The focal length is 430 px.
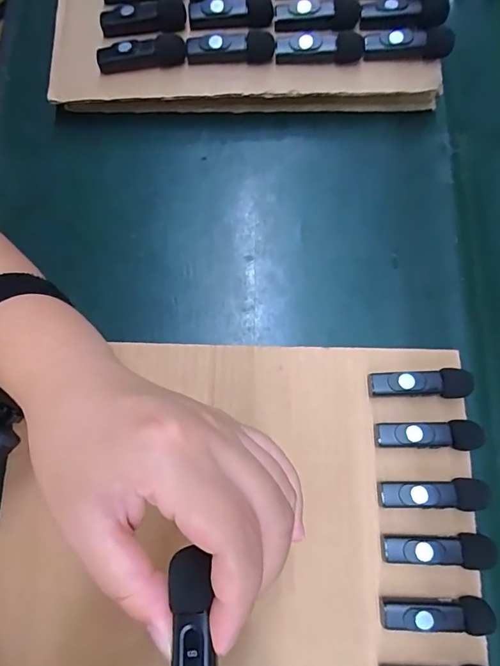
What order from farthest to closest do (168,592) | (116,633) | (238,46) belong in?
(238,46)
(116,633)
(168,592)

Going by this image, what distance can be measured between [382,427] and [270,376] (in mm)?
80

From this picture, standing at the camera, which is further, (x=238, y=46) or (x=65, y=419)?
(x=238, y=46)

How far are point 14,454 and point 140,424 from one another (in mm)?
172

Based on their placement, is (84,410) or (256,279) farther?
(256,279)

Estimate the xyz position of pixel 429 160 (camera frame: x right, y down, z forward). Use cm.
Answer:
(13.7, -13.2, 33.1)

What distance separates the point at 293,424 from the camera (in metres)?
0.289

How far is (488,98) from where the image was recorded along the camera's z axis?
0.345 meters

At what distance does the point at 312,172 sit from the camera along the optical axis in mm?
334

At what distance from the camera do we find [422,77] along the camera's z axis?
0.316 meters

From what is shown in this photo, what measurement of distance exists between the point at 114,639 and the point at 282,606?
0.347 ft

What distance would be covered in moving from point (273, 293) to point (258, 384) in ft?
0.221

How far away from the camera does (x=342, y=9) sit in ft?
1.059

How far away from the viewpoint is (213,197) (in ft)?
1.079

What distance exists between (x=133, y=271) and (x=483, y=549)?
0.288 m

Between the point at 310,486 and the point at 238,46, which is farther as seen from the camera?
the point at 238,46

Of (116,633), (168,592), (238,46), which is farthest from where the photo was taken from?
(238,46)

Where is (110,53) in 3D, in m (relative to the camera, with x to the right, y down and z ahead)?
(-0.102, -0.205, 0.318)

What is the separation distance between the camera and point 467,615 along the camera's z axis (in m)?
0.248

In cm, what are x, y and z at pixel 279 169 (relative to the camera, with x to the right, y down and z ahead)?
(2.3, -12.7, 33.6)

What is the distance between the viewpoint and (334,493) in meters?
0.275

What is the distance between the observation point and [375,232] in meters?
0.321

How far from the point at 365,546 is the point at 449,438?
8.5cm
